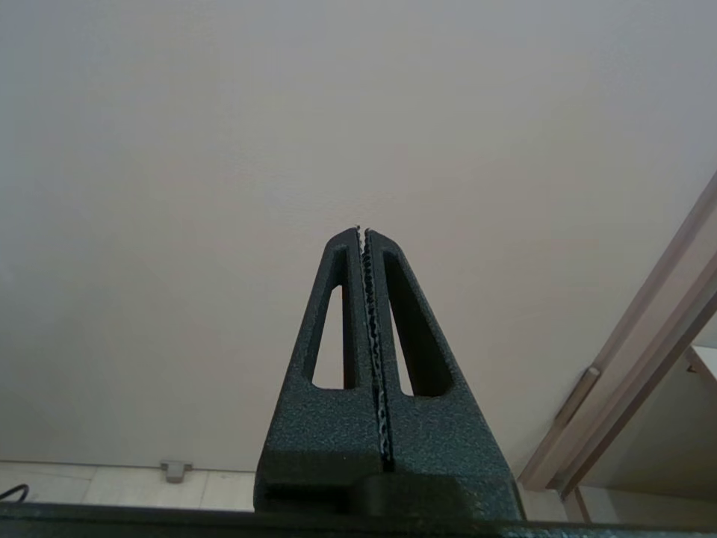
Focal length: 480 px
Between the surface at <11, 305> and the pale door @ <208, 187>, which is further from where the shot was taken?
[A] the surface at <11, 305>
[B] the pale door @ <208, 187>

A

From the camera, how far is the surface at <336, 63>?
[A] 9.5 inches
[B] 16.3 inches
[C] 27.9 inches

B

Measure how far the pale door @ <208, 187> and the surface at <81, 250> are from each other.
[A] 3.9 inches
[B] 12.2 inches
[C] 6.9 inches

C

What's the z-distance of the surface at <609, 506> from the camera?
[A] 63.6 inches
[B] 31.1 inches

B

